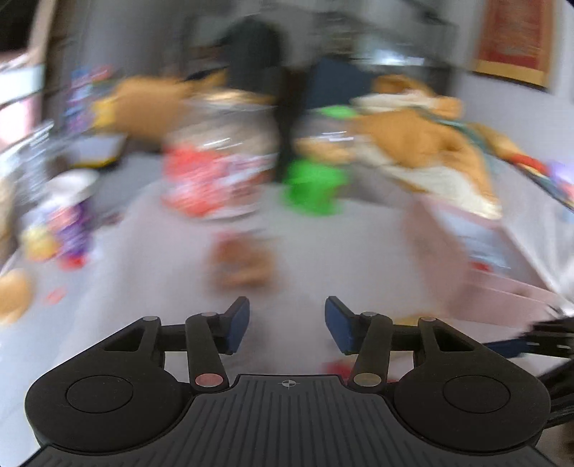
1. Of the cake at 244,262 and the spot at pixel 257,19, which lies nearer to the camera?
the cake at 244,262
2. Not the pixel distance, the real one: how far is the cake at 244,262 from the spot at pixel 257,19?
~134.3 centimeters
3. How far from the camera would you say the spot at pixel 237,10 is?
~366.1 centimeters
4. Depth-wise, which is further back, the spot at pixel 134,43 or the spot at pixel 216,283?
the spot at pixel 134,43
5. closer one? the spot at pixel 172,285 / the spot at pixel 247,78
the spot at pixel 172,285
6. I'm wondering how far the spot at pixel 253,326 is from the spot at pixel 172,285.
~7.5 centimeters
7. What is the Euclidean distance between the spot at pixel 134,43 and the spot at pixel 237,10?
~230.9 centimeters
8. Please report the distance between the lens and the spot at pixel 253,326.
~19.2 centimeters
